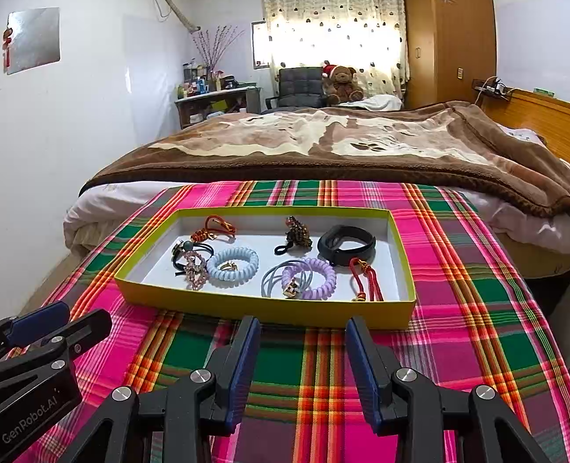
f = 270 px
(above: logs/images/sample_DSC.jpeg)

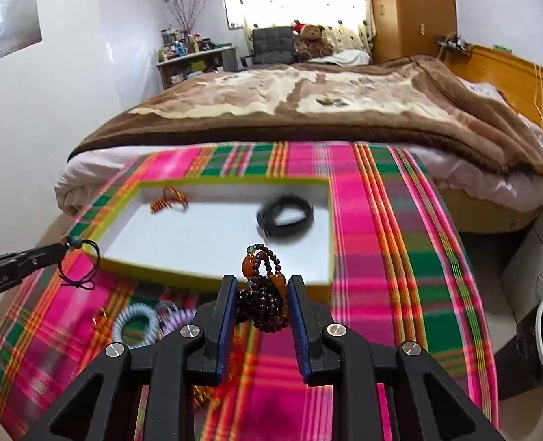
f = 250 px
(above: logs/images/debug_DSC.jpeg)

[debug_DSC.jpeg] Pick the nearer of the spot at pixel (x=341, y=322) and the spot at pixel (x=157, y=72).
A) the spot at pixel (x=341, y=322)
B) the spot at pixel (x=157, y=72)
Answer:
A
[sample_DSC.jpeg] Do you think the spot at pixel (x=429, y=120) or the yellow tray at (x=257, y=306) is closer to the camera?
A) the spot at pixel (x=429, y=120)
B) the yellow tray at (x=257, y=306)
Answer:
B
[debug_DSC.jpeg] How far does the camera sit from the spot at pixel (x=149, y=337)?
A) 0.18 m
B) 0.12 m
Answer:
A
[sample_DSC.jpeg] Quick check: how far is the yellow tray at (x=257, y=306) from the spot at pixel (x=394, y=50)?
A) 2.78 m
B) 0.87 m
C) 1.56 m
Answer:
A
